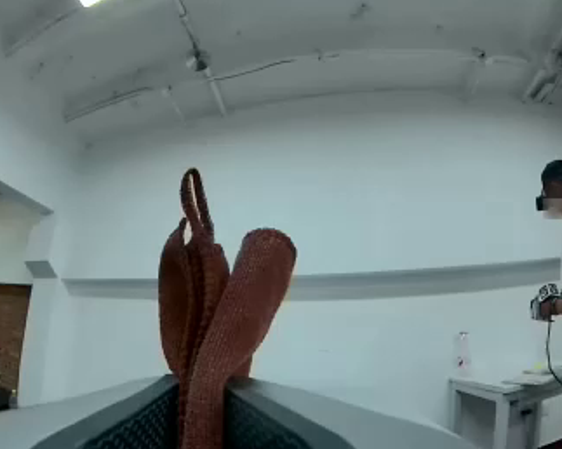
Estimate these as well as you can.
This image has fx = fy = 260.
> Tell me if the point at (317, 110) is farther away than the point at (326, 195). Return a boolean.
True
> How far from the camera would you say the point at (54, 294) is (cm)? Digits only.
167
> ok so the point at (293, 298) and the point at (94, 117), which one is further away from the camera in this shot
point at (94, 117)
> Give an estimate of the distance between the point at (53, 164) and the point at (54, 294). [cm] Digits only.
128
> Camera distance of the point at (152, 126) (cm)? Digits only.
237
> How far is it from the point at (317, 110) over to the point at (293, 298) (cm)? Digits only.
157
